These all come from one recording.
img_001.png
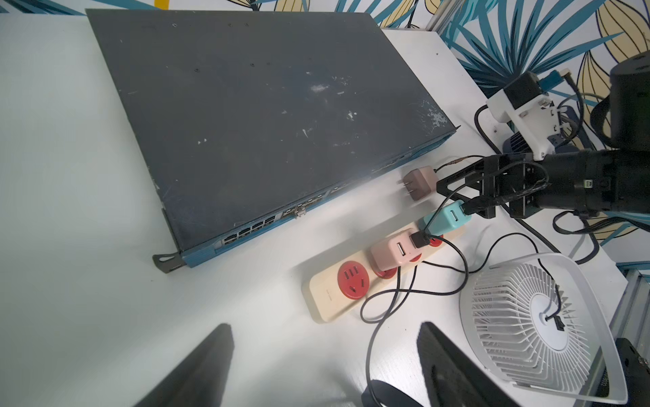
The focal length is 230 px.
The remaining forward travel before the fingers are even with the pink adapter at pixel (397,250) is 0.133 m.
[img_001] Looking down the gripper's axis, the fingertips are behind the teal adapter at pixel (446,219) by 0.163 m.
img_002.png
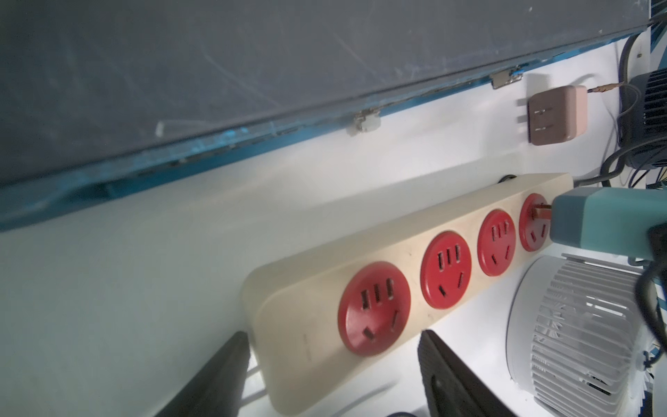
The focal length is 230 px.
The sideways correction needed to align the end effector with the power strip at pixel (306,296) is 0.009 m left.
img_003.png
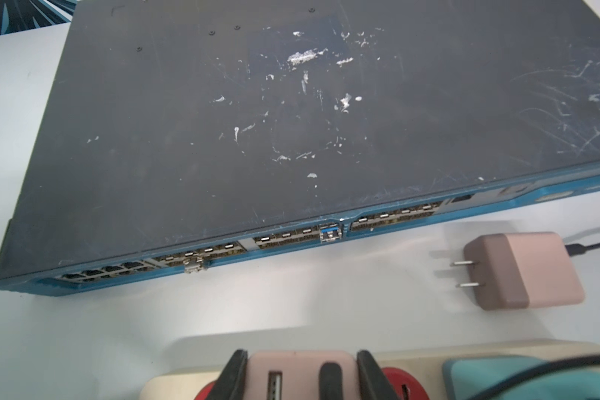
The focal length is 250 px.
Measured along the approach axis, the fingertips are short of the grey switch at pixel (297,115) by 0.133 m.
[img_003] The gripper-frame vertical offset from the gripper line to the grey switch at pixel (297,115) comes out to 0.070 m up.
